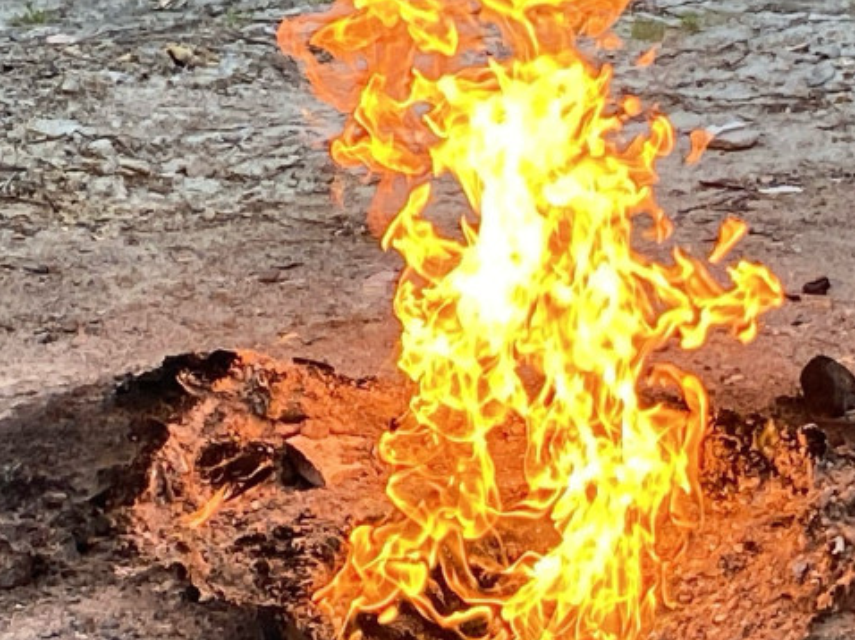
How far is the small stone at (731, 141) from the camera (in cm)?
675.4
